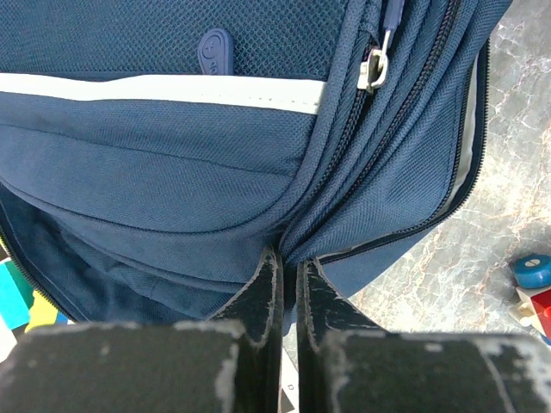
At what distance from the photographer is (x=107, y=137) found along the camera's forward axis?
0.449 ft

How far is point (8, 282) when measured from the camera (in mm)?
292

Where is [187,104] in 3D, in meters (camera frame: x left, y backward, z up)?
(0.027, -0.117, 0.032)

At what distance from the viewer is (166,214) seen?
0.137 m

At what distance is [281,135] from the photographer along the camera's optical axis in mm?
111

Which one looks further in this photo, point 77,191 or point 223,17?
point 77,191

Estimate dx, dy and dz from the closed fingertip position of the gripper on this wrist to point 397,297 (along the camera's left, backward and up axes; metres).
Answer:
(-0.087, -0.130, -0.050)

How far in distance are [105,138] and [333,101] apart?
0.085 meters

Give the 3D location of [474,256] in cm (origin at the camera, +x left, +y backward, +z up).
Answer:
(-14.9, -26.8, -3.8)

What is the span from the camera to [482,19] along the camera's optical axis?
0.103 m

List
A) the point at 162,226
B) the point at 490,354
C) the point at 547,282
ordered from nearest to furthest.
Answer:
1. the point at 490,354
2. the point at 162,226
3. the point at 547,282

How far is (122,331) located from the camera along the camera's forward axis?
3.5 cm

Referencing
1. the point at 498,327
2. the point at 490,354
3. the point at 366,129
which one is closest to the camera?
the point at 490,354

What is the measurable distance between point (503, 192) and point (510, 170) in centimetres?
1.6

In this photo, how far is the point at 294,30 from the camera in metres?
0.103

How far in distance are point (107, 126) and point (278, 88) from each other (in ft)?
0.213

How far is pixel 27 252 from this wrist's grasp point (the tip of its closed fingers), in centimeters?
15.6

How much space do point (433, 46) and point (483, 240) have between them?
206 mm

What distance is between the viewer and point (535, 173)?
254 millimetres

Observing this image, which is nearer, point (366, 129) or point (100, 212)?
point (366, 129)

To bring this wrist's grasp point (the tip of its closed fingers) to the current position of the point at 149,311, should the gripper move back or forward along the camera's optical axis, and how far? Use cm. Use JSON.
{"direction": "forward", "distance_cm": 6.3}

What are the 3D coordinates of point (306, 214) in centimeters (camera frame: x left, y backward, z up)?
(-1.0, -11.9, -0.3)

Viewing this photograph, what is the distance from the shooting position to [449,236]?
0.268 meters

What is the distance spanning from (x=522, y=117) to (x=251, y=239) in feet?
0.756

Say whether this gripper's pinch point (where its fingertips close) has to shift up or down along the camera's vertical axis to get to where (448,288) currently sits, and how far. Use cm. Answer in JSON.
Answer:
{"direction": "down", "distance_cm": 4.3}

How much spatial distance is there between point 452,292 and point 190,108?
9.57 inches

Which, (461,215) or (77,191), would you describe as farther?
(461,215)
